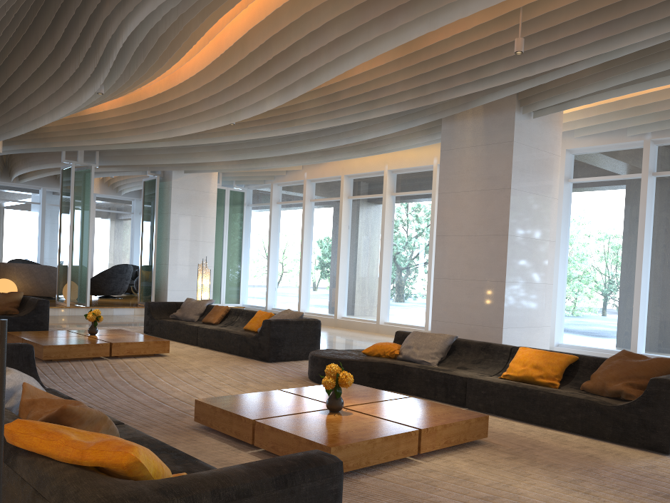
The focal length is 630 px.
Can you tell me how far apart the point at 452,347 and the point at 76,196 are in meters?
11.3

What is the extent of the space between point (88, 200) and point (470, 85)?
33.3ft

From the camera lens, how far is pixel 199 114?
415 inches

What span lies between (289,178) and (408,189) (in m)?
3.88

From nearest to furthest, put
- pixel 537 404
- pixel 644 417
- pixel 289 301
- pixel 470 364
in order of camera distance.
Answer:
1. pixel 644 417
2. pixel 537 404
3. pixel 470 364
4. pixel 289 301

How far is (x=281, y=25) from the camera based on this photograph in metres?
6.98

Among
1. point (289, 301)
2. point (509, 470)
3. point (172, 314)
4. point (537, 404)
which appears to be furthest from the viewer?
point (289, 301)

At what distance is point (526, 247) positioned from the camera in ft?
28.5

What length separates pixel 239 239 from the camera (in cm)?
1749

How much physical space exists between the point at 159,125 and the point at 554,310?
24.8 ft

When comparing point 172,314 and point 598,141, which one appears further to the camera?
point 172,314

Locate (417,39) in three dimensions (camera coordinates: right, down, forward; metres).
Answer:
(0.97, -2.48, 7.58)

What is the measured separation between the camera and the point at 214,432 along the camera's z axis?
4.73 m

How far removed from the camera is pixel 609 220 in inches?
397

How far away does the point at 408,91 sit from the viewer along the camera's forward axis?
847cm

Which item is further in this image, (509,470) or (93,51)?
(93,51)

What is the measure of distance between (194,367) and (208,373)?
45 cm

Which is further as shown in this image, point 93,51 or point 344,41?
point 93,51

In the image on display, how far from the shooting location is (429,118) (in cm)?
924

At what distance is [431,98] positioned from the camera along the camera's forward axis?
829cm

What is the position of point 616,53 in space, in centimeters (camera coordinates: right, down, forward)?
(277, -195, 625)

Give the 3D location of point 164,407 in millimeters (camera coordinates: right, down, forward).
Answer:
(-1480, 1355, 5472)

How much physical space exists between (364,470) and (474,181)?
5.77 metres
